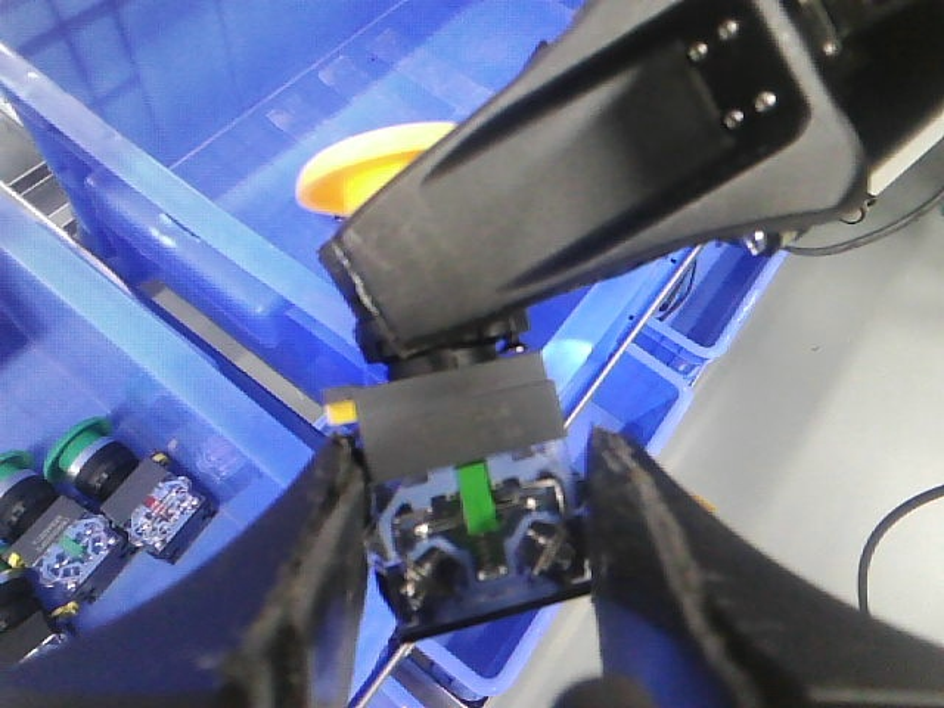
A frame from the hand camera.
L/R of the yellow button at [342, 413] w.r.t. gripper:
left
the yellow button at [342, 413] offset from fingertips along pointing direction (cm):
0.6
